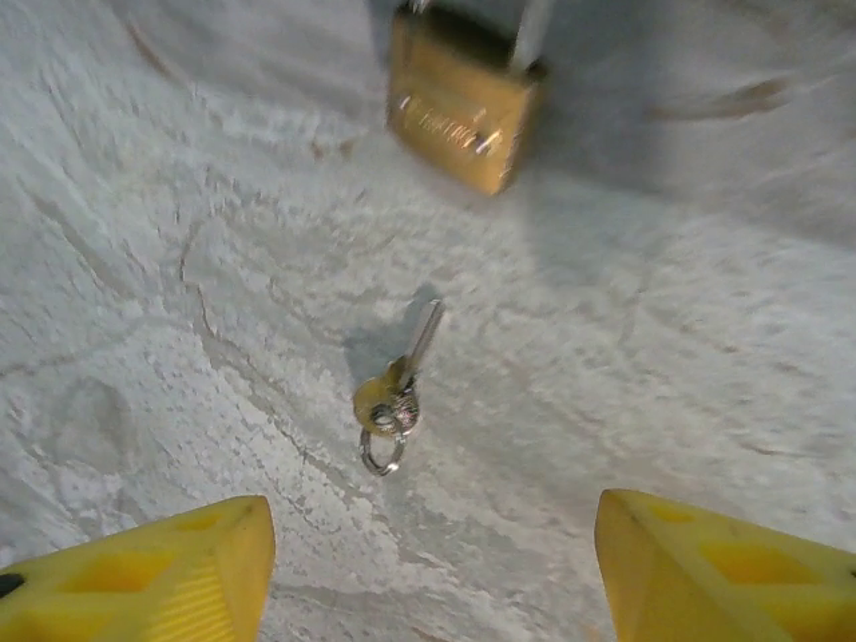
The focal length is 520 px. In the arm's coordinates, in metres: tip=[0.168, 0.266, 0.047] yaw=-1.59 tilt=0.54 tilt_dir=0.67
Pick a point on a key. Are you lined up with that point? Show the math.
Key: pixel (395, 388)
Where the gripper would land: (477, 472)
Gap right in the image ≈ -0.018 m
Gap up in the image ≈ 0.019 m
Image right, in the arm's axes = (cos(yaw), sin(yaw)) = (cos(-1.59), sin(-1.59)) = (-0.019, -1.000)
Image up, in the arm's axes = (-sin(yaw), cos(yaw)) = (1.000, -0.019)
Move = gap right * image right + gap up * image up = -0.018 * (-0.019, -1.000) + 0.019 * (1.000, -0.019) = (0.019, 0.018) m
Target = tip + move = (0.168, 0.266) + (0.019, 0.018) = (0.187, 0.284) m
Length of the move = sqrt(0.019^2 + 0.018^2) = 0.026 m
Lined up (within 0.02 m)? 0.026 >= 0.02, so no
